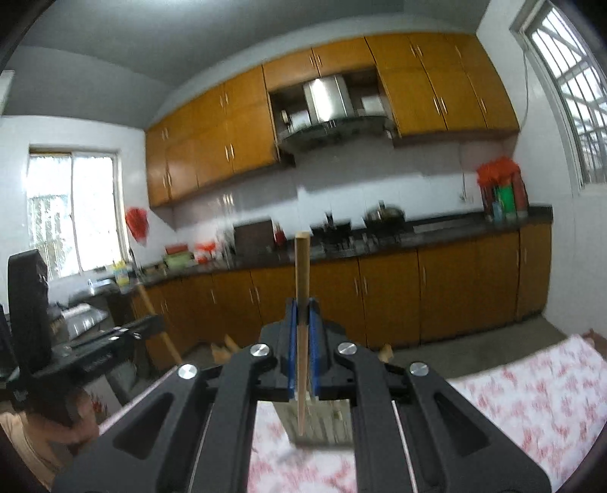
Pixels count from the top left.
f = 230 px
<question>Tell me by how much the grey holder at (323, 421) is farther from the camera than the upright chopstick at (302, 266). Answer in a sentence.</question>
<answer>The camera's distance to the grey holder at (323, 421) is greater than its distance to the upright chopstick at (302, 266) by 0.18 meters.</answer>
<question>I'd like the distance from the camera to point (153, 88). Tell me briefly.</question>
<answer>The camera is separated from point (153, 88) by 1.71 meters.</answer>
<question>Tell me which of point (355, 94) and point (202, 237) is more distant from the lens. Tell me briefly.</question>
<answer>For point (355, 94) versus point (202, 237), the deeper object is point (202, 237).</answer>
<question>In terms of distance from the camera, by what margin does point (302, 211) exceed point (392, 221)? Answer in a sentence.</question>
<answer>Relative to the camera, point (302, 211) is deeper than point (392, 221) by 0.56 meters.</answer>
<question>Depth to point (228, 221), please. Answer in a sentence.</question>
<answer>As far as I can tell, point (228, 221) is 2.34 meters from the camera.</answer>
<question>How far does the grey holder at (323, 421) sit from the upright chopstick at (302, 266)? Answer in a sentence.</question>
<answer>The distance separating the upright chopstick at (302, 266) and the grey holder at (323, 421) is roughly 0.32 meters.</answer>
